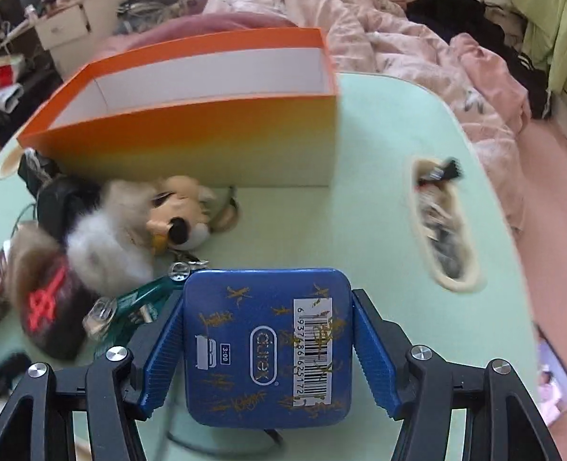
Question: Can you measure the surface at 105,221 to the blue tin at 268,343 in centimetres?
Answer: 14.2 cm

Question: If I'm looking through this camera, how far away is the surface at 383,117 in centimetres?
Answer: 28.2 cm

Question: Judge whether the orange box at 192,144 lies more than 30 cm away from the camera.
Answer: No

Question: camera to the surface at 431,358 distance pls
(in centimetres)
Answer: 7.1 cm

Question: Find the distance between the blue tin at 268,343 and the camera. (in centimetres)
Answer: 10.1 cm

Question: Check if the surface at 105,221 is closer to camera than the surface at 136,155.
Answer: Yes

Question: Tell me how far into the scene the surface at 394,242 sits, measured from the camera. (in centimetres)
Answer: 20.0 cm

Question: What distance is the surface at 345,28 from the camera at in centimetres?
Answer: 52.6 cm

